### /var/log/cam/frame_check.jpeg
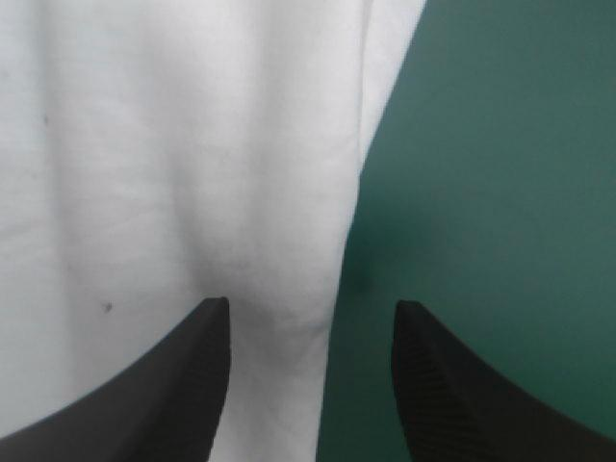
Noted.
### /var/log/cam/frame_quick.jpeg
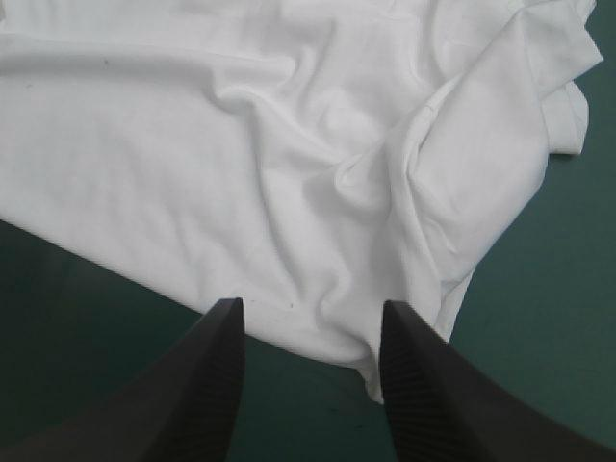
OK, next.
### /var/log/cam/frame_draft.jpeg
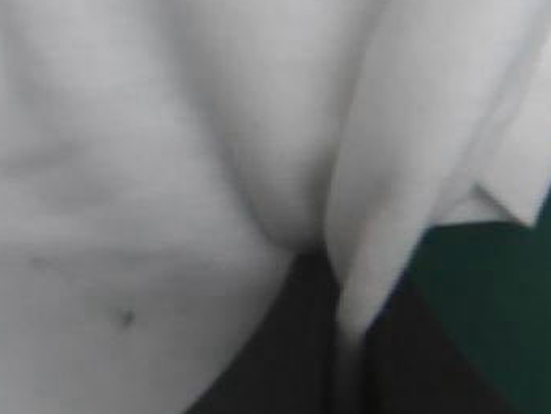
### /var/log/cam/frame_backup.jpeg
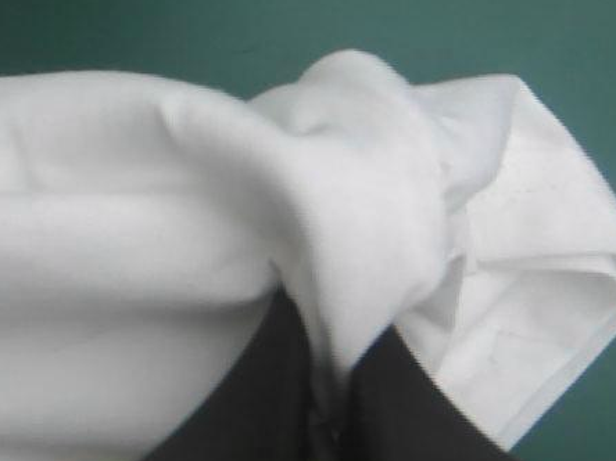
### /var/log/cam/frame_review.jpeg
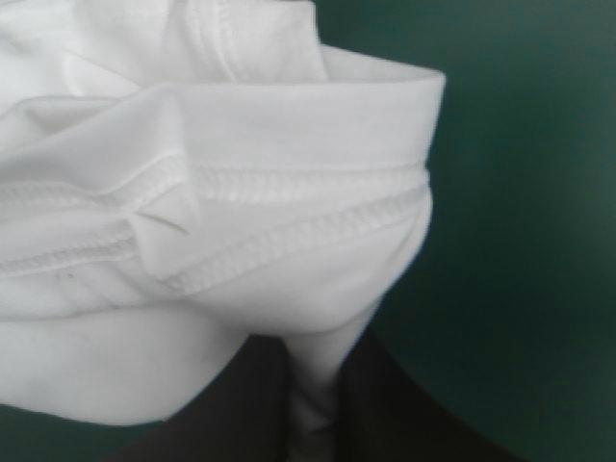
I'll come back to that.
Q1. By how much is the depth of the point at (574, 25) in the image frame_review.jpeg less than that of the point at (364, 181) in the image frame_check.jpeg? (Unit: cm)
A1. 4.4

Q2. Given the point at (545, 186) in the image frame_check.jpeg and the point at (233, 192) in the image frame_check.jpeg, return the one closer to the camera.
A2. point at (233, 192) in the image frame_check.jpeg

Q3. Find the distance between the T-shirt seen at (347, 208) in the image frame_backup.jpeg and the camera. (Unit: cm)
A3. 11.1

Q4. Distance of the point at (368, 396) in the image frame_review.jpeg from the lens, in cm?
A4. 7.7

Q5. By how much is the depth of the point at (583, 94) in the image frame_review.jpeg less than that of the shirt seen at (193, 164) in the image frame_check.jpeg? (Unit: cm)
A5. 2.5

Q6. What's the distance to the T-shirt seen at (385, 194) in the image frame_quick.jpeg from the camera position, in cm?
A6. 29.0

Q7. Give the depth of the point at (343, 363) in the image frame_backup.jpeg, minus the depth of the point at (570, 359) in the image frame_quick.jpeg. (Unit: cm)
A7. -19.1

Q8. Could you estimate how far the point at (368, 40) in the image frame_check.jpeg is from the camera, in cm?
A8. 13.0

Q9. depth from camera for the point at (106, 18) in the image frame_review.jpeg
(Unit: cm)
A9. 13.2

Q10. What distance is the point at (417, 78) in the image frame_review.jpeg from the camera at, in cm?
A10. 10.8

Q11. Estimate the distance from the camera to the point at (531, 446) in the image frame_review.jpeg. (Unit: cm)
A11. 11.6

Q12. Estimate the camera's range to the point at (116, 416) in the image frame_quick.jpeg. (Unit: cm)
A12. 7.0

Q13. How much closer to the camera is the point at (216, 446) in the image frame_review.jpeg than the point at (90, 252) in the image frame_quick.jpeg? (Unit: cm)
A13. 28.1

